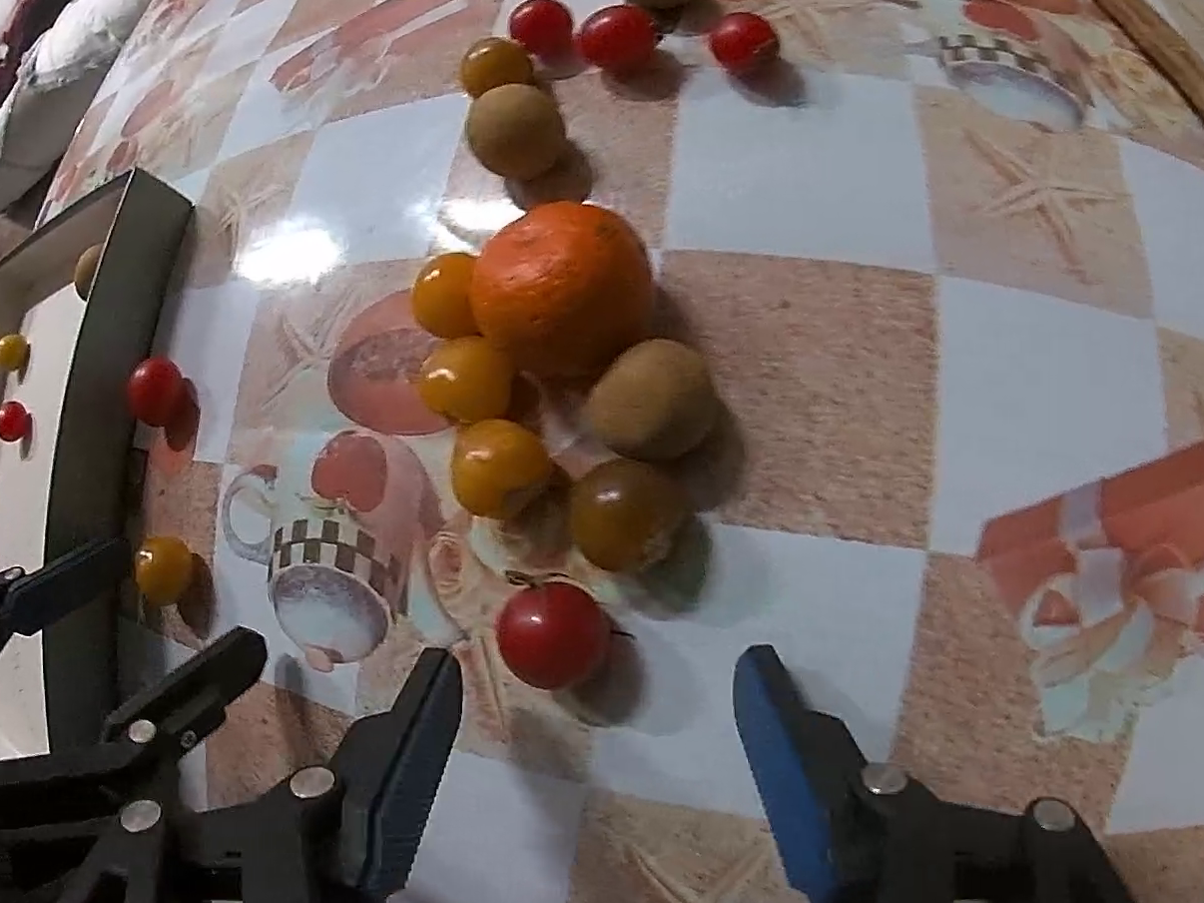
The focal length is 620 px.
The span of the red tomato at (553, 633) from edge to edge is 23mm.
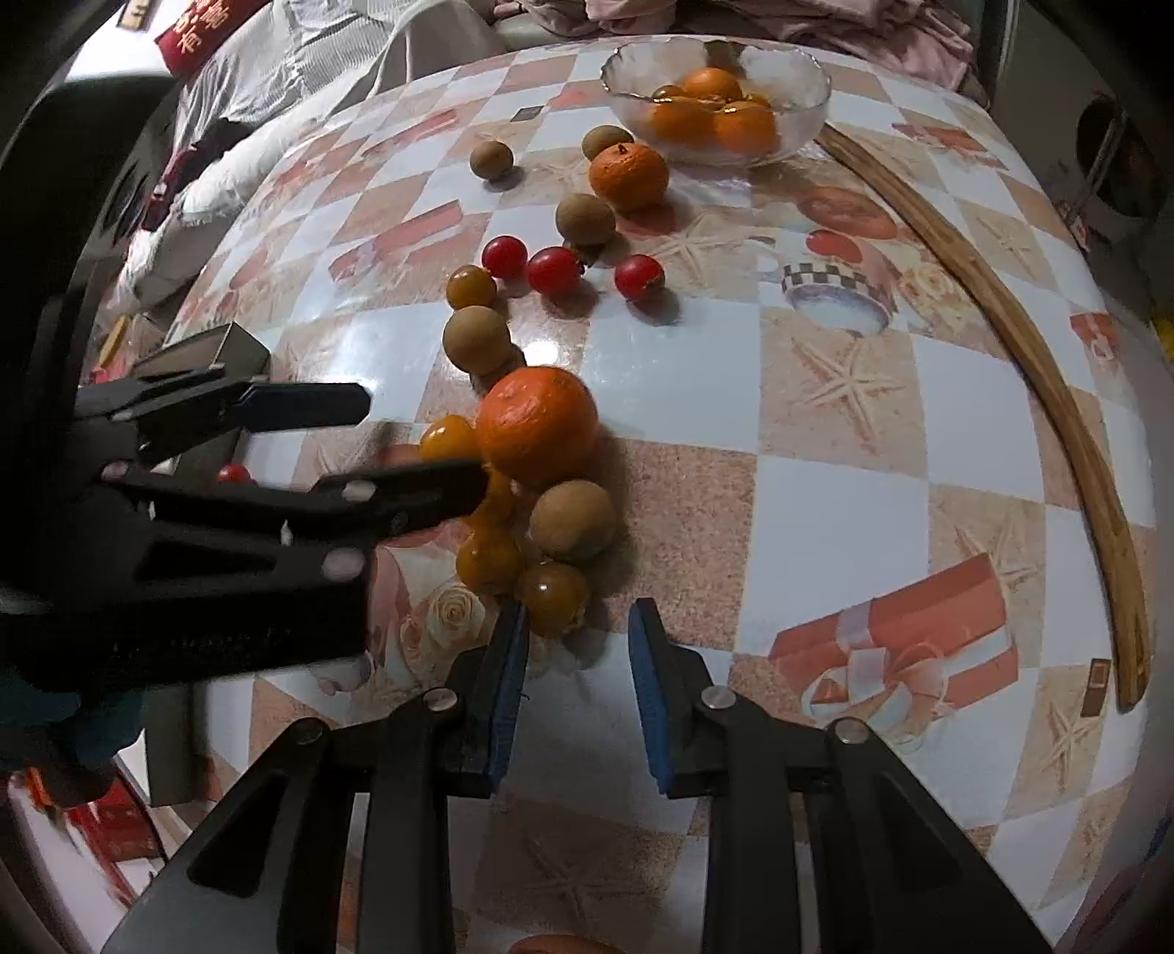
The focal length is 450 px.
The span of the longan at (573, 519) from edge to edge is 26mm.
